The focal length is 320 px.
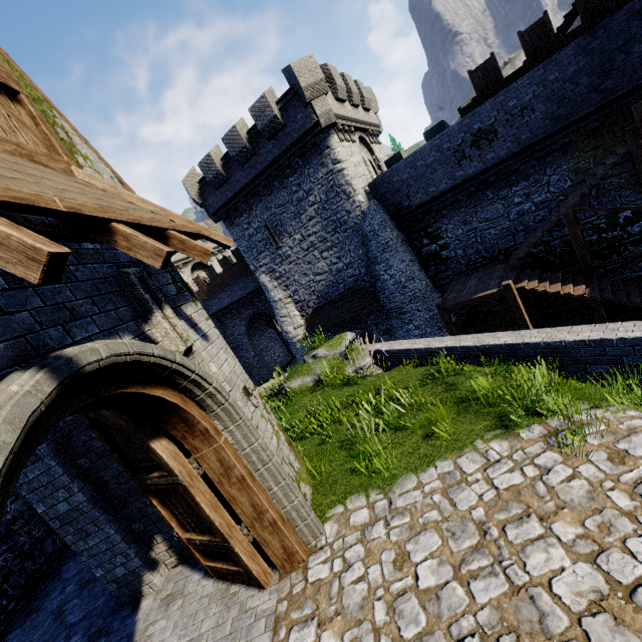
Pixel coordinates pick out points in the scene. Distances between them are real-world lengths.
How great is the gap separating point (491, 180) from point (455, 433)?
15.0 meters

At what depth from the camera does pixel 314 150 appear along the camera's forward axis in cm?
1802

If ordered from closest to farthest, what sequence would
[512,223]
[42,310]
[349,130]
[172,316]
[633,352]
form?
[42,310]
[172,316]
[633,352]
[512,223]
[349,130]

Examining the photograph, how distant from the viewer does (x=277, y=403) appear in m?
10.1

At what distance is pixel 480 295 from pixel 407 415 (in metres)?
9.39

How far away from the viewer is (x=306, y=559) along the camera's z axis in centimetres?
458

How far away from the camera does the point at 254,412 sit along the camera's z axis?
17.3ft

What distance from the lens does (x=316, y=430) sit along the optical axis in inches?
303

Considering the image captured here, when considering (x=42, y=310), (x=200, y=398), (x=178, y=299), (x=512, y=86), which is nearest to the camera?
(x=42, y=310)

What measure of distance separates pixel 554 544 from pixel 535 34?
60.7 ft

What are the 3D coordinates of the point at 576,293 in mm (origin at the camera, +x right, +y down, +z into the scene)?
(9693, -1047, 12188)

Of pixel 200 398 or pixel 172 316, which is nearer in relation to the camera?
pixel 200 398

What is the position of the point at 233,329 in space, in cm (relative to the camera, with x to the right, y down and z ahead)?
(-869, 84, 3180)

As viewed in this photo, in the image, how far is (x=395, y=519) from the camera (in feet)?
14.5

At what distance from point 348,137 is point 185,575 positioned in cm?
2052

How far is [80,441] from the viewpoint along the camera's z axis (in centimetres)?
532

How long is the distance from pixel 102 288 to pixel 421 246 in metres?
18.7

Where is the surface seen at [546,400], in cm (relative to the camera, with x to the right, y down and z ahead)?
(326, 115, 464)

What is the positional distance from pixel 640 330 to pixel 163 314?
290 inches

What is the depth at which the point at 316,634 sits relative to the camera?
11.9 feet

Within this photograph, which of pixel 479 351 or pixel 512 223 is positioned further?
pixel 512 223

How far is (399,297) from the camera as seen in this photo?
18.8 m
